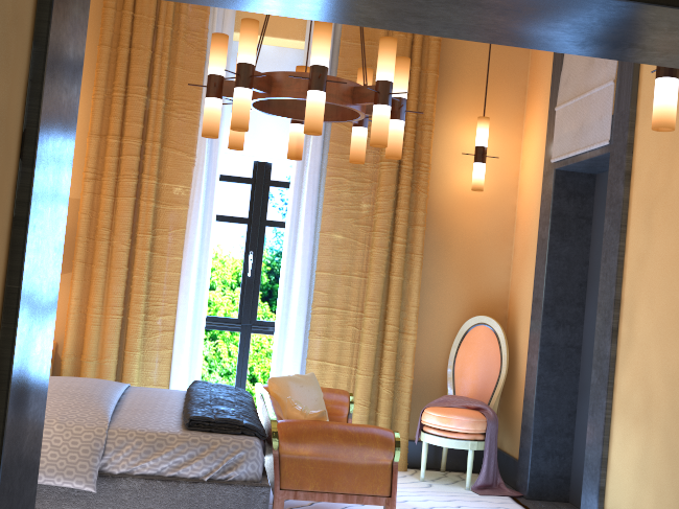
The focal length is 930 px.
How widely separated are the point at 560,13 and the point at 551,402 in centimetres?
383

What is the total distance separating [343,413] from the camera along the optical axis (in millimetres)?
5811

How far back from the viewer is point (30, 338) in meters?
2.50

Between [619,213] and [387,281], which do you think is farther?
[387,281]

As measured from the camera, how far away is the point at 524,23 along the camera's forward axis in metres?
2.83

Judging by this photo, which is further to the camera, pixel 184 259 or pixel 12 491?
pixel 184 259

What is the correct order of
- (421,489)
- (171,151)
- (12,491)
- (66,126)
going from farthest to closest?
(171,151)
(421,489)
(66,126)
(12,491)

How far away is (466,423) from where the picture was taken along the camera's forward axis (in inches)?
239

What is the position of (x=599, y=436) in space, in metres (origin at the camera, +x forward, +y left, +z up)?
(5.04, -1.40, -0.98)

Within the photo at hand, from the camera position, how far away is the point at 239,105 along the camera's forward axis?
14.3 ft

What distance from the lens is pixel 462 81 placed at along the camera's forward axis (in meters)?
6.87

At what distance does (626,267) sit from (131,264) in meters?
3.28

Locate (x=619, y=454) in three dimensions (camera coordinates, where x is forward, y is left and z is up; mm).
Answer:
(4859, -1464, -1041)

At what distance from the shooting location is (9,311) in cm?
230

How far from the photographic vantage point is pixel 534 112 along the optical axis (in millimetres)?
6733

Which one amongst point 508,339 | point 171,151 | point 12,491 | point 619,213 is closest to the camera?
point 12,491

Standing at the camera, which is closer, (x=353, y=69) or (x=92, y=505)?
(x=92, y=505)

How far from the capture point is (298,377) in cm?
565

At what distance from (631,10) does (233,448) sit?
8.38 feet

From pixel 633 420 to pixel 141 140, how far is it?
12.0 ft

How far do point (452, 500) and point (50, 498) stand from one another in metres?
2.65

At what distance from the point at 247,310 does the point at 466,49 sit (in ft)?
8.30

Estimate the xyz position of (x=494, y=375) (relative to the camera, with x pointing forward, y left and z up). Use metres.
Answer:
(6.53, -1.09, -0.85)
